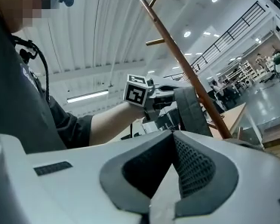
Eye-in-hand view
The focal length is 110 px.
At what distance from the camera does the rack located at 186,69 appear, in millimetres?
It's 352 mm away.
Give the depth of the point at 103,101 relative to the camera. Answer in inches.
The camera is 184.6 in from the point at 103,101.
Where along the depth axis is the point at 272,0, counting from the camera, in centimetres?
I'd estimate 94.6 cm.
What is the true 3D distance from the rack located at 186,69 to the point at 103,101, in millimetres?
About 4633 mm.
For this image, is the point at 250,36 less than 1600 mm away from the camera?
No
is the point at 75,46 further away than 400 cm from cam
No
